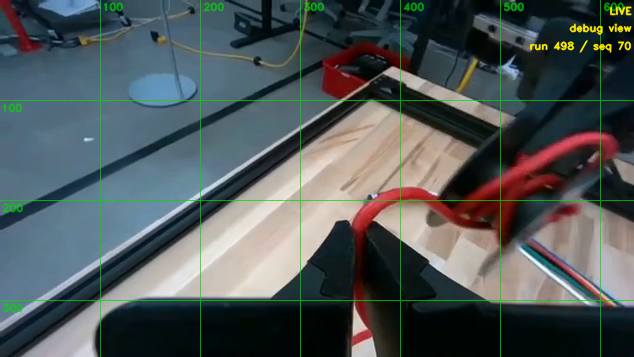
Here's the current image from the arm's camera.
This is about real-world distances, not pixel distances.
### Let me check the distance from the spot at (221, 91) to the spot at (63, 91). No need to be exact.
94 centimetres

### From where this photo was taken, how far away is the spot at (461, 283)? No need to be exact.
39 centimetres

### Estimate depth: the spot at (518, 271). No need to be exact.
42 centimetres

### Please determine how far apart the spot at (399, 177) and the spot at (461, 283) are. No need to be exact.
19 centimetres

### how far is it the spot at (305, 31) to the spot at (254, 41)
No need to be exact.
62 centimetres

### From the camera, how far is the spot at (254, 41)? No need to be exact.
286 centimetres

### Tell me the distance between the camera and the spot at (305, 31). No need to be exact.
321 centimetres

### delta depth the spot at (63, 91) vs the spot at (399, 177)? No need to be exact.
144 centimetres

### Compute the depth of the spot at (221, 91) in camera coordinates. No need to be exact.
219 centimetres

